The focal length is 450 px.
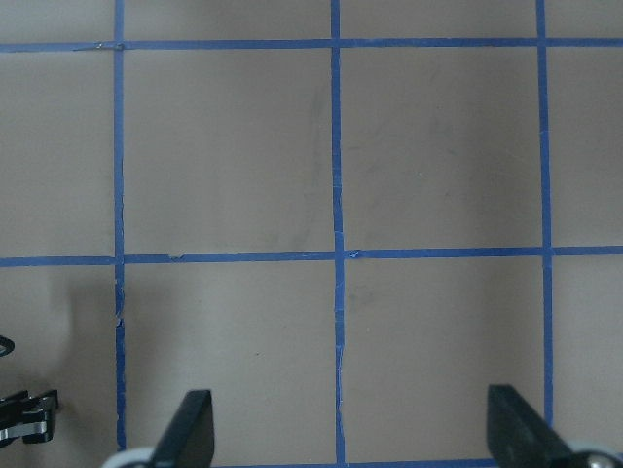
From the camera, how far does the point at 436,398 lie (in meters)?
0.508

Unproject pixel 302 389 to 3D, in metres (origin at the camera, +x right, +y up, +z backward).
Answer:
(-0.012, -0.172, -0.504)

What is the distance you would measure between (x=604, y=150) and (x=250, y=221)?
16.07 inches

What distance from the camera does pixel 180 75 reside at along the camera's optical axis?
0.500m

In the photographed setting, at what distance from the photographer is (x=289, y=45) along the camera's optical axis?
504mm

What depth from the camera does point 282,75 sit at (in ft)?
1.651

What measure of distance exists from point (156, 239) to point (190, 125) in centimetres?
13.2

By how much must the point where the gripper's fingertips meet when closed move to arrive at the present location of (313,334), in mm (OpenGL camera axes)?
(-11, -53, -344)

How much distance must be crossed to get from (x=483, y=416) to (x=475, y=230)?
210 millimetres

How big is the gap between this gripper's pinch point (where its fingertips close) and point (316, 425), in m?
0.377

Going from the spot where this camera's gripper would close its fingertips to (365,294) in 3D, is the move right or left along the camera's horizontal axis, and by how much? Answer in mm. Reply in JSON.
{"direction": "right", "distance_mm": 47}

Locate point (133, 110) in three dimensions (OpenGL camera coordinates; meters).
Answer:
(-0.197, 0.138, -0.499)

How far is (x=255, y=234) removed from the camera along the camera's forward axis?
1.649 feet

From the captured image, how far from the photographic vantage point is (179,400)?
0.500 meters

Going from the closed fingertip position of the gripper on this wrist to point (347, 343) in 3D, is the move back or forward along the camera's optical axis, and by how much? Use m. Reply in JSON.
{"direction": "forward", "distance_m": 0.345}

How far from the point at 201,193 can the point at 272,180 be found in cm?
8.0

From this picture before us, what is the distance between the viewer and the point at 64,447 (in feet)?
1.627

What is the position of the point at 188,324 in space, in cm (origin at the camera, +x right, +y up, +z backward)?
(-13.8, -9.8, -50.0)

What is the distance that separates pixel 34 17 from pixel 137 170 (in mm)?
205

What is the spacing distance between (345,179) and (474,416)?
30.4cm

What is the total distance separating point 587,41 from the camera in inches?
20.14

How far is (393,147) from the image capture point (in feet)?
1.661
